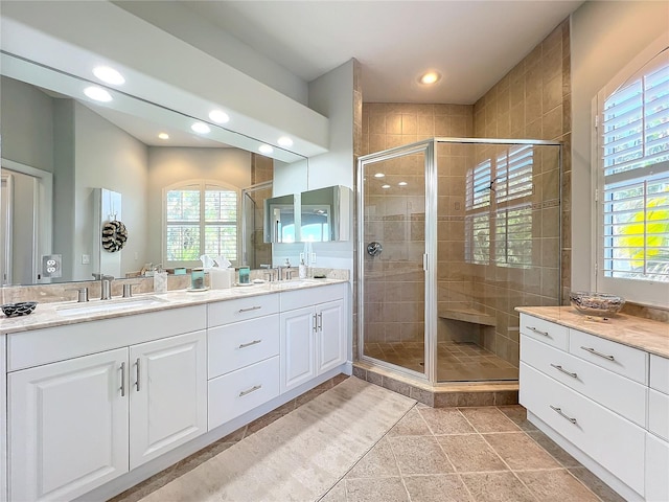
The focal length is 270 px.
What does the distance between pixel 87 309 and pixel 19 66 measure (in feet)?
4.24

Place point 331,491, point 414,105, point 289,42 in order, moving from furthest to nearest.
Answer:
point 414,105 > point 289,42 > point 331,491

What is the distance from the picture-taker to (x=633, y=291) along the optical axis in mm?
1598

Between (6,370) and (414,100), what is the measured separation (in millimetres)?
3988

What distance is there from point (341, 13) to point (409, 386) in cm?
295

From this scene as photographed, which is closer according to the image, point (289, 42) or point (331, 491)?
point (331, 491)

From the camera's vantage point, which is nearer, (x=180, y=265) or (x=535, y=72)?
(x=180, y=265)

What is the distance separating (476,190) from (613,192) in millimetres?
1173

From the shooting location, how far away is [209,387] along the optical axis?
159cm

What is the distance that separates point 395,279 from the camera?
2.89 m

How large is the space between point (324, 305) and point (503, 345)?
5.99 feet

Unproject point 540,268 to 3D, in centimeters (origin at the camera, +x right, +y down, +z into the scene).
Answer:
(177, 15, 233)

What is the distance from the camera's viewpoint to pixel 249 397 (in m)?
1.79

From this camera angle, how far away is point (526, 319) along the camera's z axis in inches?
71.1

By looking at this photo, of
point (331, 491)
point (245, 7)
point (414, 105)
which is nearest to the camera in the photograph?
point (331, 491)

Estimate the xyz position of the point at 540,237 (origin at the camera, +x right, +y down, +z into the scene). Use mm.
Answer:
(1766, -112, 2328)

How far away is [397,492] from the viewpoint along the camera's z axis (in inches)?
52.5

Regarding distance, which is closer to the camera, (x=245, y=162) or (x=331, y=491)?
(x=331, y=491)

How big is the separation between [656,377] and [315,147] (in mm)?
2651

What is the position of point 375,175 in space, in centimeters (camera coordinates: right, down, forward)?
(41, -76, 271)

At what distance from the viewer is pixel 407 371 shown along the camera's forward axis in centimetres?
237

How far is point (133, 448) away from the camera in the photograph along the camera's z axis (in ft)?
4.27

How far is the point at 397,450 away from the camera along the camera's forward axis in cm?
162
